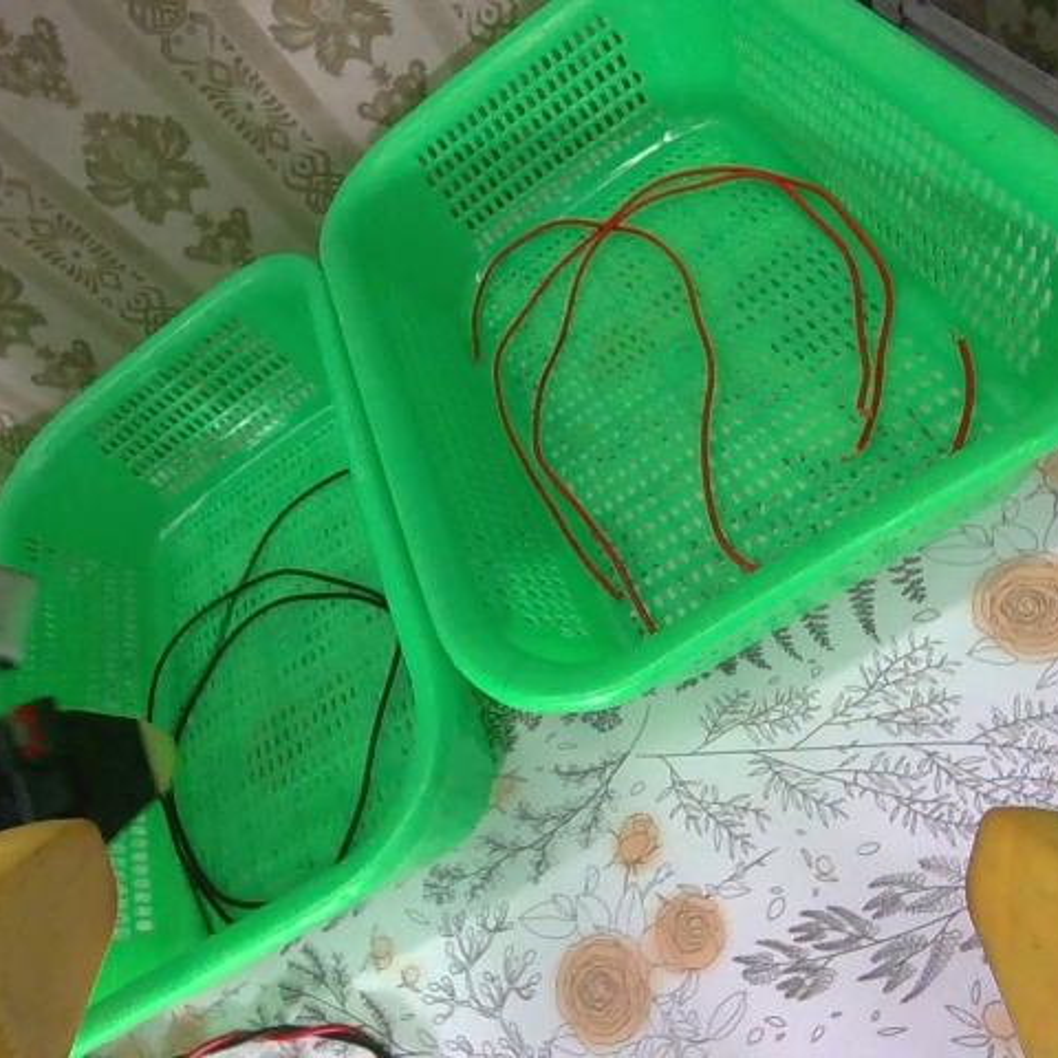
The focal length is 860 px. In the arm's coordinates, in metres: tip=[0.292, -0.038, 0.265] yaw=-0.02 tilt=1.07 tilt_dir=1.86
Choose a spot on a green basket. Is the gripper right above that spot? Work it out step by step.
Green basket: at (1021, 247)
Going straight down, the gripper lands at: (912, 984)
Error right in the image ≈ 0.101 m
Error up in the image ≈ 0.223 m
Image right, in the arm's axes = (cos(yaw), sin(yaw)) = (cos(-0.02), sin(-0.02)) = (1.000, -0.020)
Image up, in the arm's axes = (-sin(yaw), cos(yaw)) = (0.020, 1.000)
Move = error right · image right + error up · image up = 0.101 · (1.000, -0.020) + 0.223 · (0.020, 1.000) = (0.105, 0.221) m
Target = tip + move = (0.292, -0.038) + (0.105, 0.221) = (0.397, 0.183) m
Length of the move = √(0.105² + 0.221²) = 0.245 m
Lined up (within 0.02 m)? 0.245 ≥ 0.02, so no
